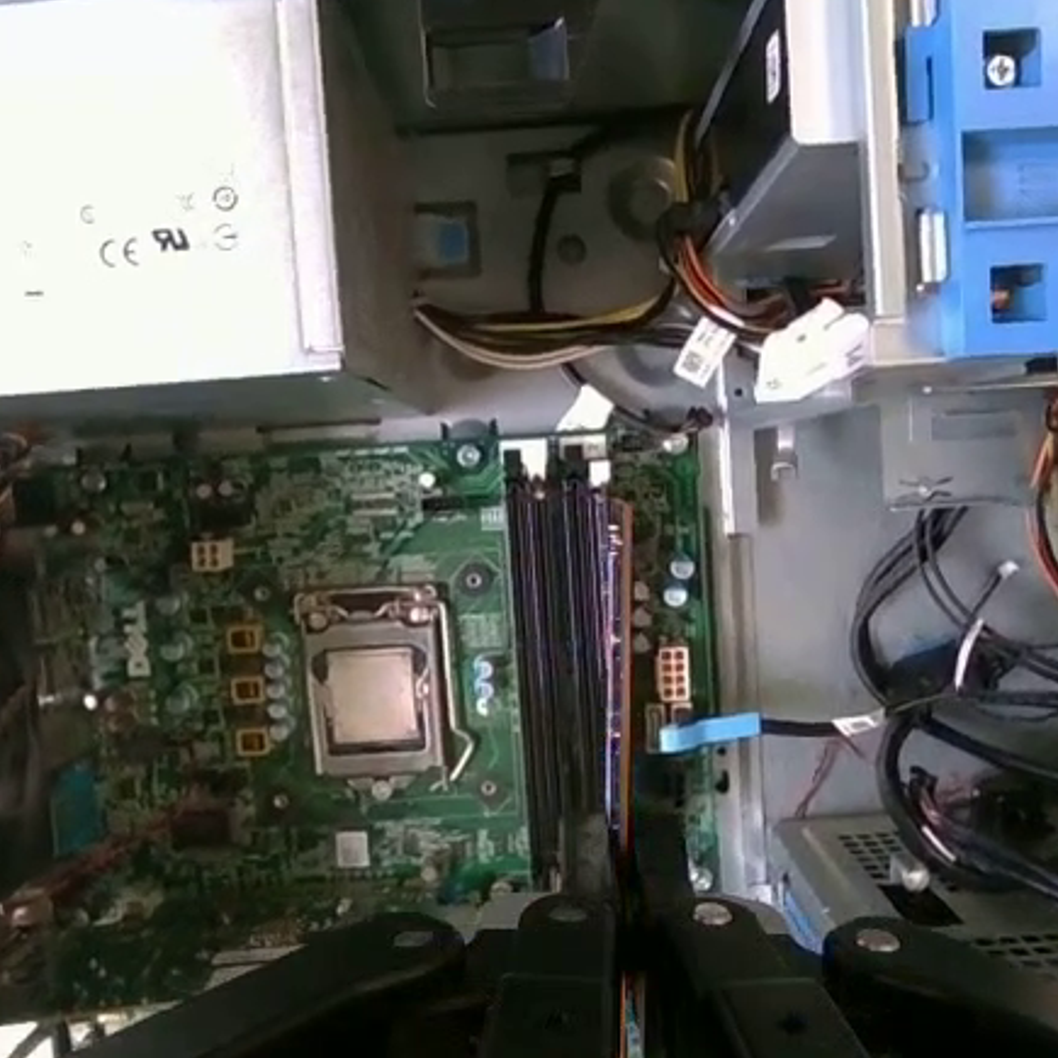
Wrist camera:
the processor socket @ 378,640 - width (mm) = 48
range to the motherboard @ 280,677 (mm) = 340
